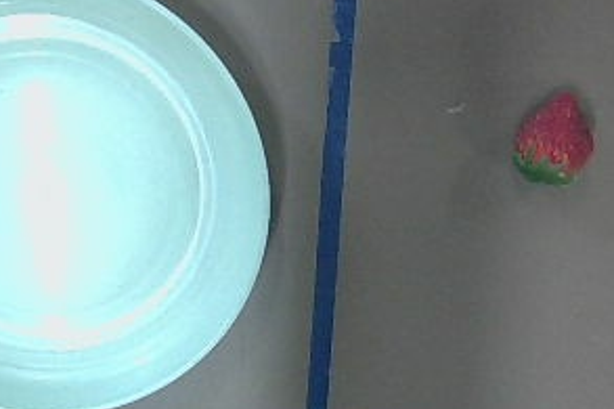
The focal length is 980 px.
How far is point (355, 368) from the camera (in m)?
0.460
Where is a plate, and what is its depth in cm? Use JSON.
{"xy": [32, 166], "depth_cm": 42.3}
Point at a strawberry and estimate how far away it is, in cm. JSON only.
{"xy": [554, 145], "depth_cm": 40.1}
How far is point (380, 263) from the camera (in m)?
0.444
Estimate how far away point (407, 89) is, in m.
0.420
